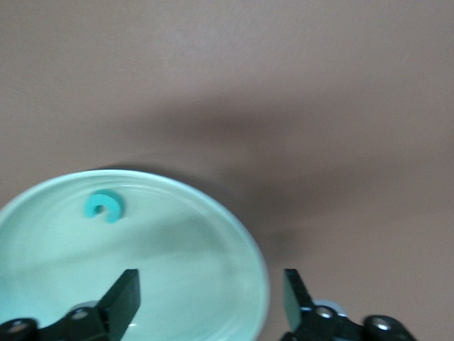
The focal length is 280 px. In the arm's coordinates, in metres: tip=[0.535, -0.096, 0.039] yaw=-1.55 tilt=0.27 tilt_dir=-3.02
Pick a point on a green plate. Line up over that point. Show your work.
Green plate: at (197, 259)
Going straight down, the gripper lands at: (213, 239)
Error right in the image ≈ -0.013 m
Error up in the image ≈ -0.019 m
Image right, in the arm's axes = (cos(yaw), sin(yaw)) = (cos(-1.55), sin(-1.55)) = (0.021, -1.000)
Image up, in the arm's axes = (-sin(yaw), cos(yaw)) = (1.000, 0.021)
Move = error right × image right + error up × image up = -0.013 × (0.021, -1.000) + (-0.019) × (1.000, 0.021) = (-0.019, 0.013) m
New position = tip + move = (0.535, -0.096) + (-0.019, 0.013) = (0.516, -0.083) m
Distance to move = √((-0.019)² + 0.013²) = 0.023 m
Lined up before moving (within 0.02 m)? 0.023 ≥ 0.02, so no
